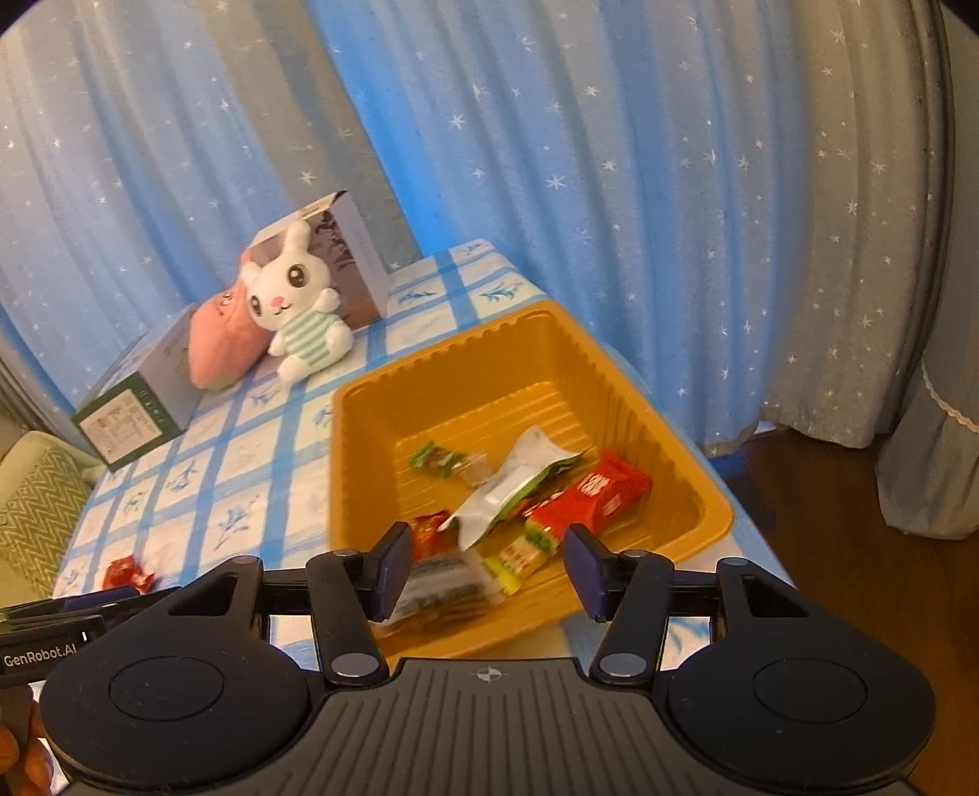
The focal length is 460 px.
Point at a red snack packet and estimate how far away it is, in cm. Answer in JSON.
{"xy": [613, 485], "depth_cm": 25.6}
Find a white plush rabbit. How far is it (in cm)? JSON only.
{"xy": [294, 302], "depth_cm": 50.6}
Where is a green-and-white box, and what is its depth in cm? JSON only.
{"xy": [144, 401], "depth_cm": 54.2}
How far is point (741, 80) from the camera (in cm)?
52.7
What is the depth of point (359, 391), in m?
0.388
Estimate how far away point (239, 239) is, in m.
0.761
